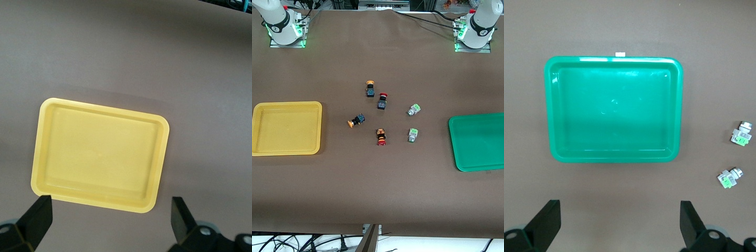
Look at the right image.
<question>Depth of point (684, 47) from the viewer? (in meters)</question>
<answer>Approx. 0.507 meters</answer>
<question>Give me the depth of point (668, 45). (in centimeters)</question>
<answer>Approx. 50.6 centimeters</answer>
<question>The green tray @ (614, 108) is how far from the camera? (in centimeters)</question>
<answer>Approx. 53.3 centimeters</answer>
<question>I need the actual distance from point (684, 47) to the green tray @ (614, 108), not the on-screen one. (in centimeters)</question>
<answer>Approx. 23.5 centimeters</answer>
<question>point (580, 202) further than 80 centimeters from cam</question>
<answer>No</answer>
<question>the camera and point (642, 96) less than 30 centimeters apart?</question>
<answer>No</answer>
